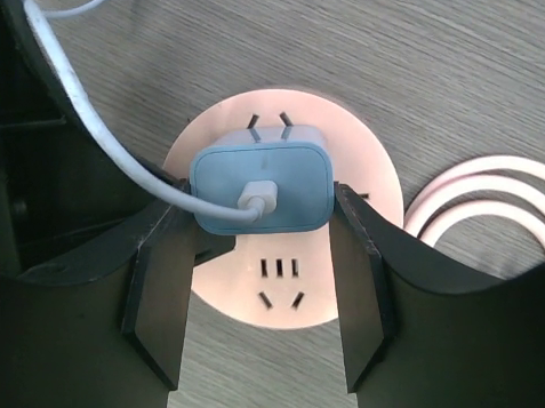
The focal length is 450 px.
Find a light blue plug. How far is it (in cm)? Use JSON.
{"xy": [289, 157], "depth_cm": 12.9}
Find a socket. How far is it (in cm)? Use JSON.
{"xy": [274, 282], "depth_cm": 19.0}
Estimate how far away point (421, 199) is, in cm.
21.7
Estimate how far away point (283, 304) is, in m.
0.19
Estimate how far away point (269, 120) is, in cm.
18.5
